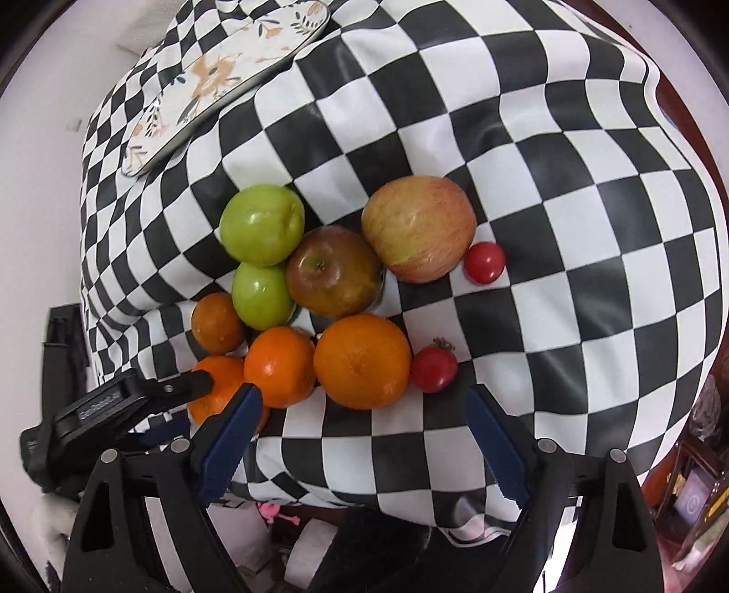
Prompt: how far apart the pale red-streaked apple at column 419, row 228 and the checkered cloth at column 569, row 192
(Unit: cm) Answer in a sentence.
Response: The distance separating the pale red-streaked apple at column 419, row 228 and the checkered cloth at column 569, row 192 is roughly 8.5cm.

Prompt: is pixel column 250, row 482 nearer to camera compared to the pale red-streaked apple at column 419, row 228
(yes/no)
Response: No

Prompt: Calculate the distance from the brownish apple at column 335, row 272 to pixel column 273, row 370. (Unit: cm) Answer in a sentence.
Response: From the brownish apple at column 335, row 272 to pixel column 273, row 370 it is 6.6cm.

Prompt: please estimate depth for the checkered cloth at column 569, row 192
(Unit: cm) Answer in a sentence.
Response: Looking through the camera, the checkered cloth at column 569, row 192 is about 10.6cm away.

Prompt: how far away is the brownish apple at column 335, row 272 from the camera in this shot
(Unit: cm) Answer in a sentence.
Response: The brownish apple at column 335, row 272 lies at roughly 14.5cm from the camera.

Prompt: Need depth of pixel column 224, row 230 from the camera. (Unit: cm) Answer in a sentence.
Response: Along the camera's viewing axis, pixel column 224, row 230 is 14.1cm out.

